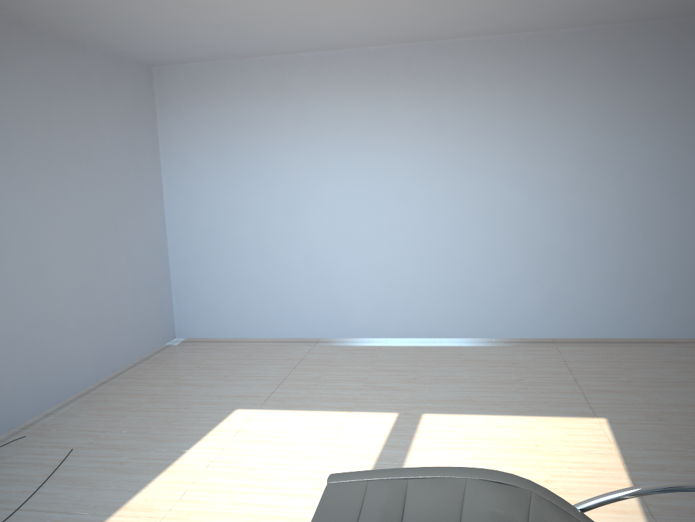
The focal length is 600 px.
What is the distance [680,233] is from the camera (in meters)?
5.55

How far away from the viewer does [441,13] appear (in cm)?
480

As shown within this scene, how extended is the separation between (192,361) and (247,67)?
117 inches

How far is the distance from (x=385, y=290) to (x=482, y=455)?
2.73m

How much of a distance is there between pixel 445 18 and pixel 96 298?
12.4 ft

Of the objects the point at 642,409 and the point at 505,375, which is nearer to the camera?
the point at 642,409

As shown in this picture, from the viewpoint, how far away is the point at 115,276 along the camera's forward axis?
5514 millimetres

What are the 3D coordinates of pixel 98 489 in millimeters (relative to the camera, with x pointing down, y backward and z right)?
(1280, -3384, -1399)

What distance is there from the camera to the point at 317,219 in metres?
6.16

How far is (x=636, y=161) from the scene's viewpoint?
553 centimetres

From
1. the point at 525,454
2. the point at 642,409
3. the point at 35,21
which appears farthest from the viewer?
the point at 35,21

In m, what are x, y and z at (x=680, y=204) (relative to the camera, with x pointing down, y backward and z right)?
(-0.51, -5.51, 3.05)

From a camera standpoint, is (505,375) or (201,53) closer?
(505,375)

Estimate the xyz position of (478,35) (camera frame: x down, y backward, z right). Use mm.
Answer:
(-2090, -5573, 1210)

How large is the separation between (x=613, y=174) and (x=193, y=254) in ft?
14.0

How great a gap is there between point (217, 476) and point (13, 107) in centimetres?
298

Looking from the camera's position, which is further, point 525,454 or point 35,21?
point 35,21

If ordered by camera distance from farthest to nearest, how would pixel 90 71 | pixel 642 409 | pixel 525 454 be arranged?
pixel 90 71
pixel 642 409
pixel 525 454

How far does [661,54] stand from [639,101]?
441 mm

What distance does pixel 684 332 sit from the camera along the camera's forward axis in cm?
565

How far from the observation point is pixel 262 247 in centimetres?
631

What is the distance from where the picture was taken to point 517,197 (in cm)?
577

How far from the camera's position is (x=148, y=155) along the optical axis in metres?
6.15
